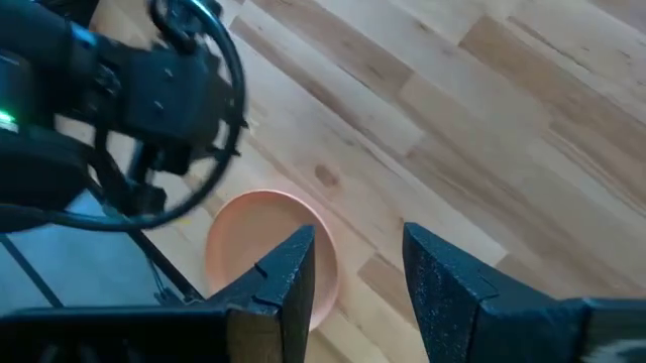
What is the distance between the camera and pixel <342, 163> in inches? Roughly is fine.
15
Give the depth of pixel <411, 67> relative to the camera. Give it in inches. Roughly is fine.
14
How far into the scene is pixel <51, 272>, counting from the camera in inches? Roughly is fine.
73
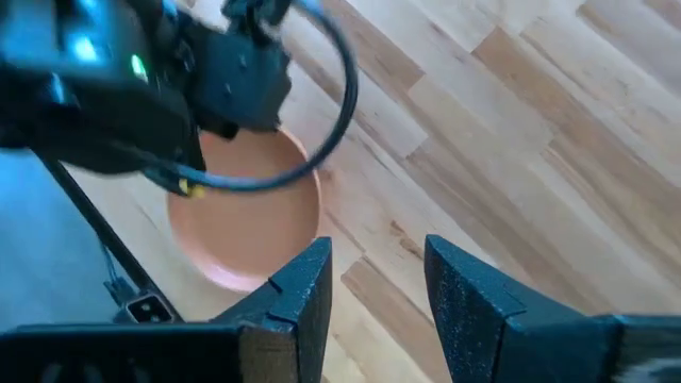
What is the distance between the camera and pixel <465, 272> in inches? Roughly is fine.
3
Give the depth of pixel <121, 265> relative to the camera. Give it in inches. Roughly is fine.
17
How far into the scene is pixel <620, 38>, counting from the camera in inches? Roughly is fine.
13
